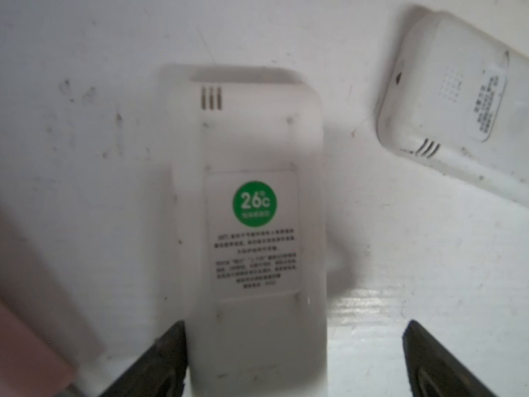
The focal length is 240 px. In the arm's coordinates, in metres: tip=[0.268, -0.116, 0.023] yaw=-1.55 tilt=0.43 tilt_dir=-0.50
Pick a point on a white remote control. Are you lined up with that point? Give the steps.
White remote control: at (254, 192)
Where the gripper would land: (293, 333)
Gap right in the image ≈ -0.014 m
Gap up in the image ≈ 0.052 m
Image right, in the arm's axes = (cos(yaw), sin(yaw)) = (cos(-1.55), sin(-1.55)) = (0.021, -1.000)
Image up, in the arm's axes = (-sin(yaw), cos(yaw)) = (1.000, 0.021)
Move = gap right · image right + gap up · image up = -0.014 · (0.021, -1.000) + 0.052 · (1.000, 0.021) = (0.052, 0.015) m
Target = tip + move = (0.268, -0.116) + (0.052, 0.015) = (0.320, -0.101) m
Distance to move = √(0.052² + 0.015²) = 0.054 m
Lined up (within 0.02 m)? 0.054 ≥ 0.02, so no
